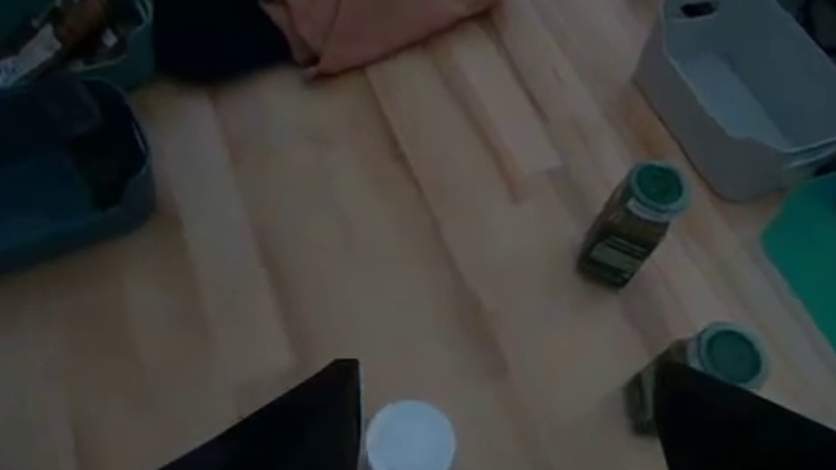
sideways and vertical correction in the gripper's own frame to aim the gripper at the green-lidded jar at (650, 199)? The in-plane displacement from the gripper axis to the green-lidded jar at (650, 199) amounts to 0.115 m to the right and 0.038 m down.
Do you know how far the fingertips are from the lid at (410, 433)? The separation between the fingertips and the lid at (410, 433) measures 0.207 m.
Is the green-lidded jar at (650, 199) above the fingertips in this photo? Yes.
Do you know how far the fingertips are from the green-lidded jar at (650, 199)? The separation between the fingertips and the green-lidded jar at (650, 199) measures 0.329 m.
